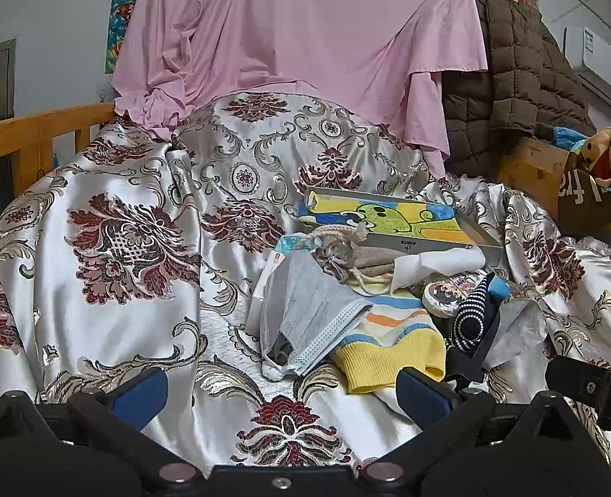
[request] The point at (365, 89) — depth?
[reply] ~117.7cm
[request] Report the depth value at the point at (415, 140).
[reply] ~96.2cm
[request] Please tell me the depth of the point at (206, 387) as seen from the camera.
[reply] ~24.1cm
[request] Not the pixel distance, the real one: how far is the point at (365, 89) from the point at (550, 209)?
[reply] ~76.3cm
